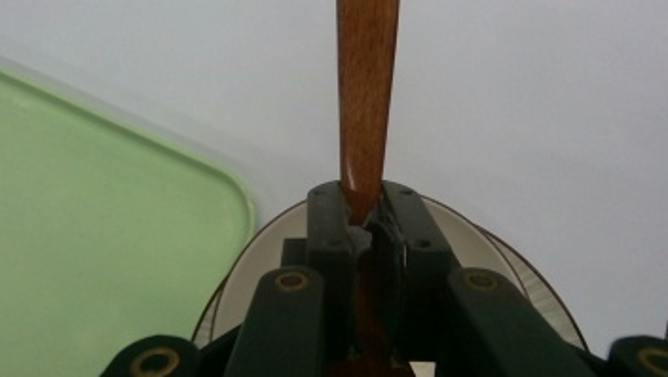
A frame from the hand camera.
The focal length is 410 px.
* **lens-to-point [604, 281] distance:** 21.1 cm.
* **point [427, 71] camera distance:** 24.7 cm.
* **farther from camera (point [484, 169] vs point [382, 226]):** Point [484, 169].
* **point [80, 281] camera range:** 22.3 cm.
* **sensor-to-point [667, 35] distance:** 24.4 cm.
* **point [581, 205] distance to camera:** 22.2 cm.
